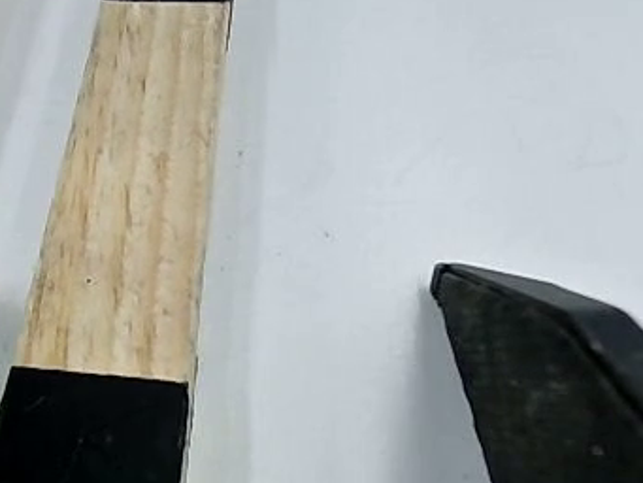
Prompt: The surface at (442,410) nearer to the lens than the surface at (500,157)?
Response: yes

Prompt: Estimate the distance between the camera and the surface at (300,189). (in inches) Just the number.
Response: 4.7

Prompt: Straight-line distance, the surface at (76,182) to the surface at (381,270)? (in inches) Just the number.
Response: 2.3

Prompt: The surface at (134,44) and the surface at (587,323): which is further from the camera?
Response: surface at (134,44)

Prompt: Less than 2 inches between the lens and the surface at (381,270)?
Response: no

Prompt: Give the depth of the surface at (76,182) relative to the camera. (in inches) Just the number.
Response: 3.7

